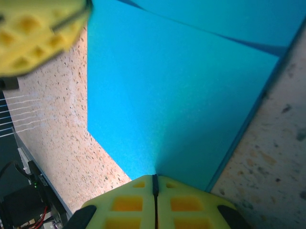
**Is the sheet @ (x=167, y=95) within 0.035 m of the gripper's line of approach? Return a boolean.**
False

